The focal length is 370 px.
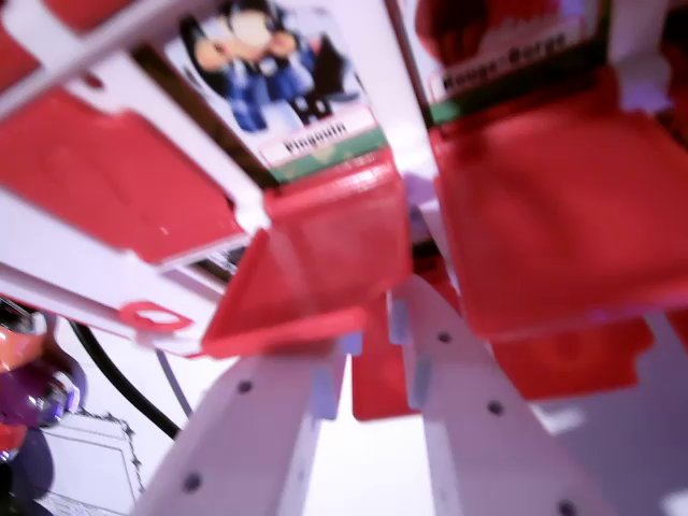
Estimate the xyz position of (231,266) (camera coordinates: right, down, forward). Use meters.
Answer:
(-0.030, 0.006, 0.099)

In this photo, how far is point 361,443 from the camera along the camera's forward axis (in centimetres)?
13.4

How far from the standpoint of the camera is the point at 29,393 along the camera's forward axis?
15.4cm

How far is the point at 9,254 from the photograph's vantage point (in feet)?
0.256

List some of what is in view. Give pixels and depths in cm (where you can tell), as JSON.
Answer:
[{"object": "cartoon penguin", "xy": [258, 65], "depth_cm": 5.3}, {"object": "card", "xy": [505, 48], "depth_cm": 5.3}, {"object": "black cable", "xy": [118, 387]}]

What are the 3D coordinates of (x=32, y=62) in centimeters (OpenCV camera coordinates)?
(-3.7, -2.2, 4.4)

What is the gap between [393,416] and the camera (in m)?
0.077

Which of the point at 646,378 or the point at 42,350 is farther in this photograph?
the point at 42,350

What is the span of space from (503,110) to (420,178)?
1.6cm

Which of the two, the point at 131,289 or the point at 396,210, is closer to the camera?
the point at 396,210

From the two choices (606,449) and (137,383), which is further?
(137,383)

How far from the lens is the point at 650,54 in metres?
0.048

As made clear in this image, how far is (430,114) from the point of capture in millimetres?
60

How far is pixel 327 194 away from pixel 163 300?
0.057m

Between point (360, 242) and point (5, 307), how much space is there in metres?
0.170

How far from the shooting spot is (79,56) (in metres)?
0.044

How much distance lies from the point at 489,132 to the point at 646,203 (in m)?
0.023

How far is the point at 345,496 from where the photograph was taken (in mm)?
141
